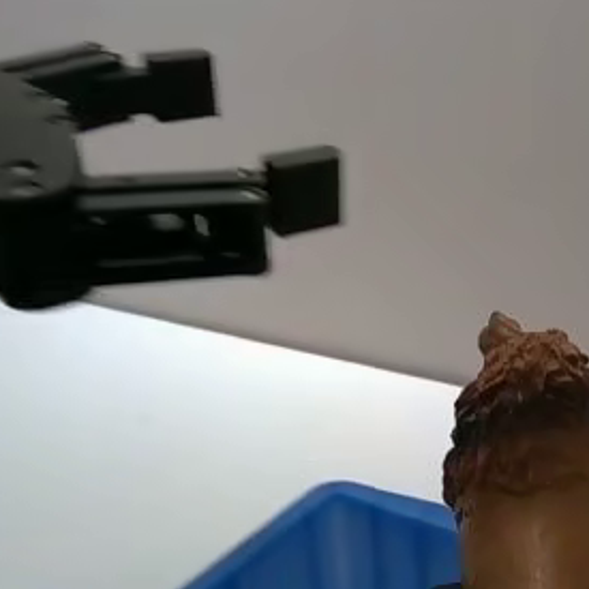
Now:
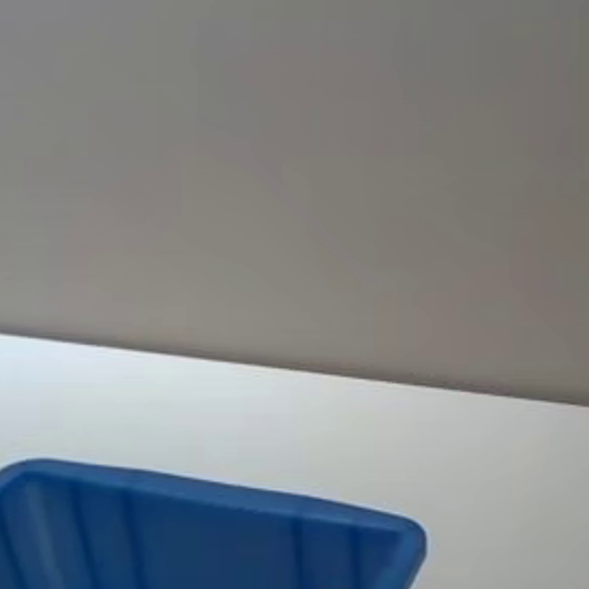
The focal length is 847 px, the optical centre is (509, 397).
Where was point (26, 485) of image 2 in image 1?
[333, 505]
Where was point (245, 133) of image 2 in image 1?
[535, 175]
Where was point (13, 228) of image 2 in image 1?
[312, 254]
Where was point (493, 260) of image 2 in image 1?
out of view
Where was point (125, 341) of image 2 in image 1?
[397, 366]
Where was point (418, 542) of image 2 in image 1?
out of view
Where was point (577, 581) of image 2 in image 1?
out of view
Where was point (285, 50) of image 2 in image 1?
[585, 96]
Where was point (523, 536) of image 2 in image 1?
out of view
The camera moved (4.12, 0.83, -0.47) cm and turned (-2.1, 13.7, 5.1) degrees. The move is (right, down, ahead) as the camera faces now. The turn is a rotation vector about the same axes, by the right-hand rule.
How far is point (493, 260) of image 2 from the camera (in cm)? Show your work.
Match in image 1: out of view, so can't triangulate
Estimated depth ≈ 53.8 cm
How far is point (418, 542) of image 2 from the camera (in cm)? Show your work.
Match in image 1: out of view, so can't triangulate
Estimated depth ≈ 31.1 cm
